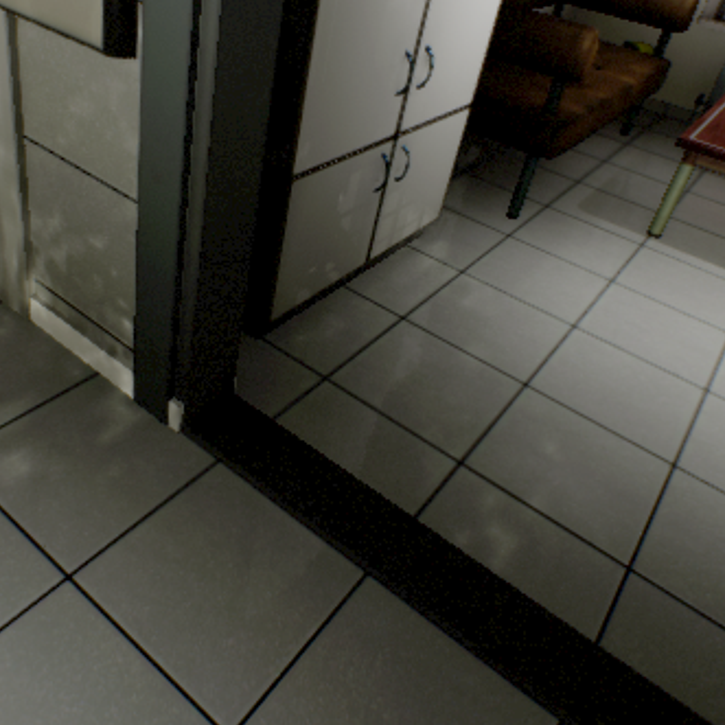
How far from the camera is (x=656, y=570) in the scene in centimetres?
202

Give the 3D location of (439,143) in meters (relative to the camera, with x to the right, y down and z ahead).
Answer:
(0.30, -0.88, 2.75)

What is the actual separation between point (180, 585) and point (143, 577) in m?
0.09

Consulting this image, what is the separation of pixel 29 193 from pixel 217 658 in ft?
4.49

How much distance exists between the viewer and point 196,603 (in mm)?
1644

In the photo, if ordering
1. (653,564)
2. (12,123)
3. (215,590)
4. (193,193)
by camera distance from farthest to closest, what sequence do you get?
(653,564)
(12,123)
(215,590)
(193,193)

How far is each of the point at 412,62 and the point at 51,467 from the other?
64.0 inches

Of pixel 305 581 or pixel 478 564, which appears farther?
pixel 478 564

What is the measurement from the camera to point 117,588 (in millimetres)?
1625

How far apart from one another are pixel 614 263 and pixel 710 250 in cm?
67

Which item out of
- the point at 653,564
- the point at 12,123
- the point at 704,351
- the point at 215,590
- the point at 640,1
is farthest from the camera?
the point at 640,1

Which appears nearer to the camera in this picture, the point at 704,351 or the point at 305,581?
the point at 305,581

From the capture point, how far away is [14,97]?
175 cm

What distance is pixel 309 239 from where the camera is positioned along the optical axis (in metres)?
2.26

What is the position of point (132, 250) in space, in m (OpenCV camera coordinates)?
(-0.62, -0.30, 1.79)

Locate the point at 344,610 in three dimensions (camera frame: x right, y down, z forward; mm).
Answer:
(-52, 562, 1721)

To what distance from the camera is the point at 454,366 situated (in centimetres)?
252

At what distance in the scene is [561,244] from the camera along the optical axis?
135 inches

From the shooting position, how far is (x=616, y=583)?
6.43ft

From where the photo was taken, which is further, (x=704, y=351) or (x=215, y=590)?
(x=704, y=351)

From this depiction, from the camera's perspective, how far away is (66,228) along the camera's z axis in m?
1.92

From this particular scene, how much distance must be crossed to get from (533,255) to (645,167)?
174 centimetres

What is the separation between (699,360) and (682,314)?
329mm
